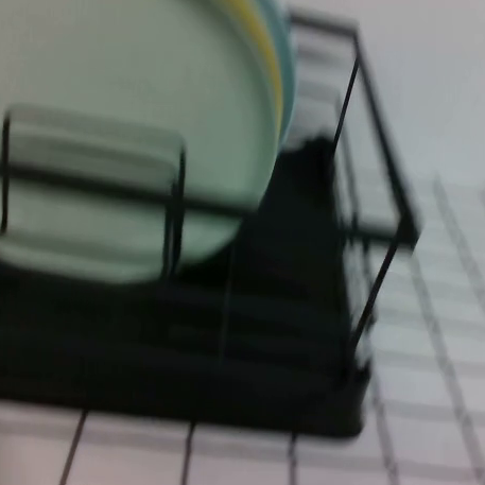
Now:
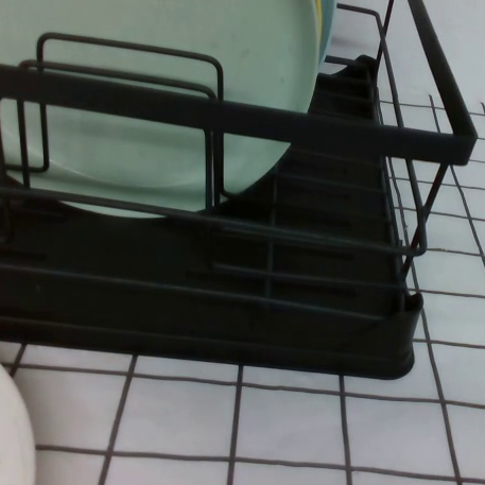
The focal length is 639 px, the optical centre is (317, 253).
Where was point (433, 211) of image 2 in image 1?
[383, 285]
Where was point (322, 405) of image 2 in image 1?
[272, 465]
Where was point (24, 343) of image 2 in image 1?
out of view
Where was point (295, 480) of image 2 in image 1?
out of view
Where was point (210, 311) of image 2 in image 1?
[164, 371]
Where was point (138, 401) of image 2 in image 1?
[86, 461]
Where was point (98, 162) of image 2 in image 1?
[60, 223]
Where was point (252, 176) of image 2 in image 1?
[211, 242]
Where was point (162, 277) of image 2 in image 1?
[117, 337]
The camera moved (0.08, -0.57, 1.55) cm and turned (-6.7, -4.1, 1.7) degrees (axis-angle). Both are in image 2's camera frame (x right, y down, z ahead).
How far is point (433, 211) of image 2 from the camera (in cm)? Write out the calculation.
Same point in image 1: (383, 285)
Lens distortion: small
With the camera's turn undone = (383, 285) rotated by (6.7, 4.1, -1.7) degrees = (430, 207)
Shift in y = 207 − 211 = -4 px, too small to triangulate
Depth by eye ≈ 46.9 cm
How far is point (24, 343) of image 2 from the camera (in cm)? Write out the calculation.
Same point in image 1: out of view, so can't triangulate
Depth by eye ≈ 31.8 cm
